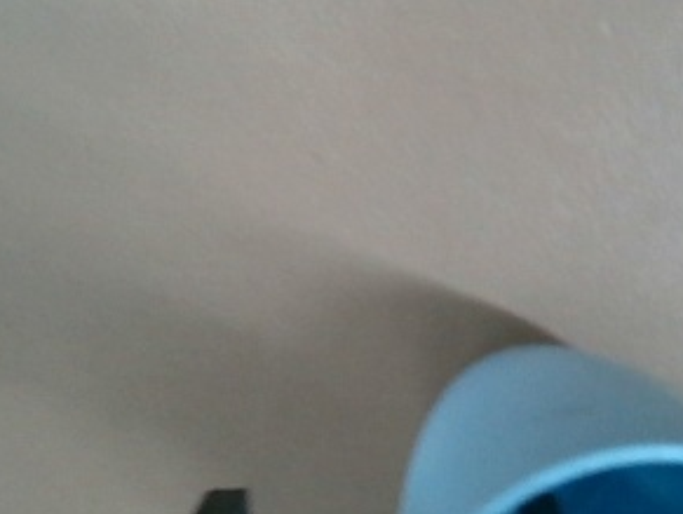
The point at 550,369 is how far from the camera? approximately 18.6 centimeters
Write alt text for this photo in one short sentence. A blurry close-up of a light blue cup, partly cut off at the lower right, with a soft shadow on a plain beige-grey surface.
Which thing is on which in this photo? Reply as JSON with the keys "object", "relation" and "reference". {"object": "blue cup", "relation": "on", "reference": "plain beige-grey surface"}
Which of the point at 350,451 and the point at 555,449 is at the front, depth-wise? the point at 555,449
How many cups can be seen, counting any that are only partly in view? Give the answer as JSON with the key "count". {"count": 1}
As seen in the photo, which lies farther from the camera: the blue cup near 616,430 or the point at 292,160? the point at 292,160
